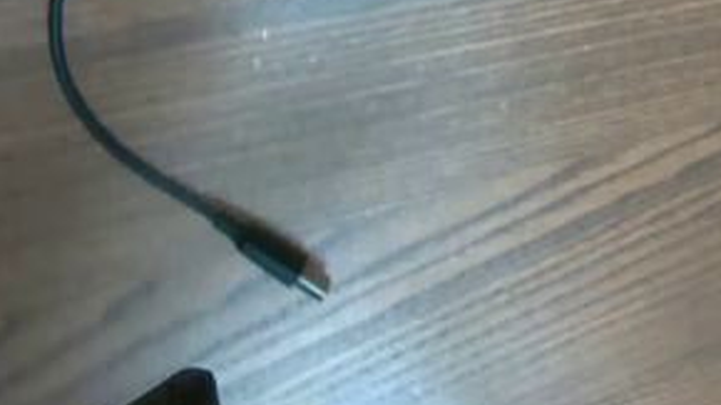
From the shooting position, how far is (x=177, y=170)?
0.313 meters

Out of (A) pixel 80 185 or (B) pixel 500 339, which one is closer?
(A) pixel 80 185

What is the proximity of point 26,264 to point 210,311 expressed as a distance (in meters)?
0.066

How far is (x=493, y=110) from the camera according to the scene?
0.325m

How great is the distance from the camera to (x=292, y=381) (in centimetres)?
34.5

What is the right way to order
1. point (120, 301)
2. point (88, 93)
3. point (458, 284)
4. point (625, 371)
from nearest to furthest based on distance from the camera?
1. point (88, 93)
2. point (120, 301)
3. point (458, 284)
4. point (625, 371)

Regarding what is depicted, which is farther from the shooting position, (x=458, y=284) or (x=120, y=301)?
(x=458, y=284)

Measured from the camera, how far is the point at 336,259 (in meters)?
0.332

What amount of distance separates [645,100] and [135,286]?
0.714 feet

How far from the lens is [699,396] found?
384mm

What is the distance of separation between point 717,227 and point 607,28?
11.2 cm

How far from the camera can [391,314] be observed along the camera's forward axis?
343 mm

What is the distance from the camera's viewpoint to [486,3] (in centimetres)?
31.2

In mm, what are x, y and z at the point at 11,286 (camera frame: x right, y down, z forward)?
(-121, 29, 316)

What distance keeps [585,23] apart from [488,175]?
75 millimetres

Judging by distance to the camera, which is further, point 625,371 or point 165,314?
point 625,371

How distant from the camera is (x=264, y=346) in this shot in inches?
13.32

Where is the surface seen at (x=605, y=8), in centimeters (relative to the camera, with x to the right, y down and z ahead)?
(10.1, -8.0, 32.0)

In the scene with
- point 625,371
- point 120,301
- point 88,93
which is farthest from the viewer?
point 625,371

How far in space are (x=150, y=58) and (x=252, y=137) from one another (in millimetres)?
45

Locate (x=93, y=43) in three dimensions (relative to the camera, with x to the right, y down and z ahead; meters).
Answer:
(-0.090, -0.056, 0.295)

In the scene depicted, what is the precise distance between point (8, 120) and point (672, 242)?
0.891 ft

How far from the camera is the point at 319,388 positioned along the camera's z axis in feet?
1.141
